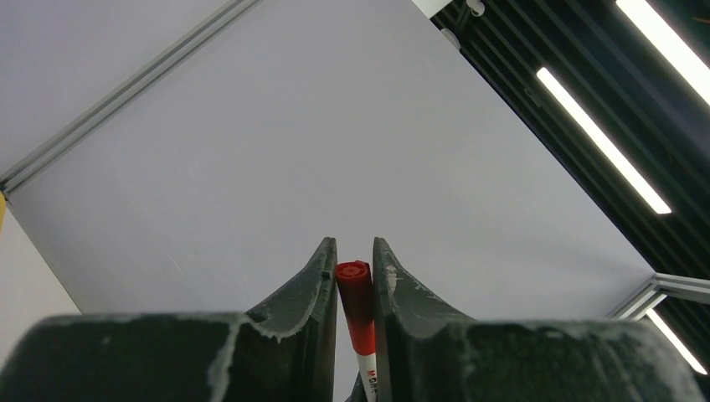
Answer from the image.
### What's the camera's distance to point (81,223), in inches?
30.5

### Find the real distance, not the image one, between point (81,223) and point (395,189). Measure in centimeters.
68.2

